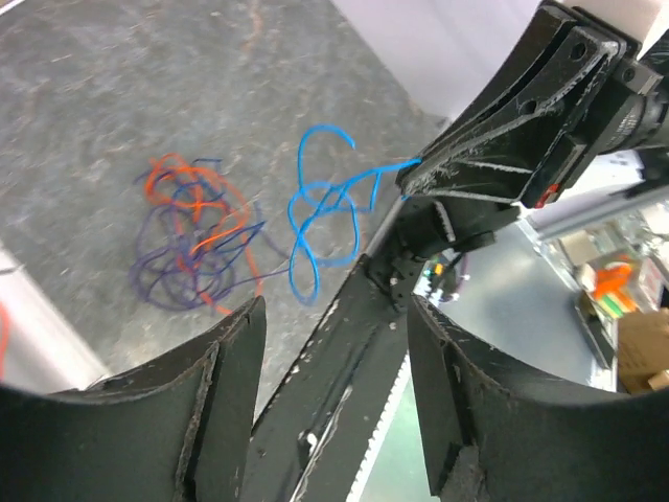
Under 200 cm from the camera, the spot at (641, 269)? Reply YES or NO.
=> YES
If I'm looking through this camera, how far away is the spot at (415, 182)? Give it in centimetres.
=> about 24.0 cm
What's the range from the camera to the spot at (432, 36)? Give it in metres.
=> about 0.657 m
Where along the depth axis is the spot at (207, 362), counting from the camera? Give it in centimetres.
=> about 8.6 cm
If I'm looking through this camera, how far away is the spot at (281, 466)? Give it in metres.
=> about 0.356 m
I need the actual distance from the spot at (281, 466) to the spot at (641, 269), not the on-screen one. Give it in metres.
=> about 0.822 m
